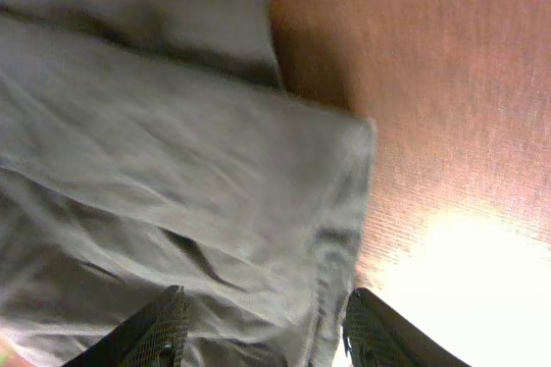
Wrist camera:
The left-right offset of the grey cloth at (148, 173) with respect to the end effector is 7 cm left.
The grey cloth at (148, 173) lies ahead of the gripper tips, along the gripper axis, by 10 cm.
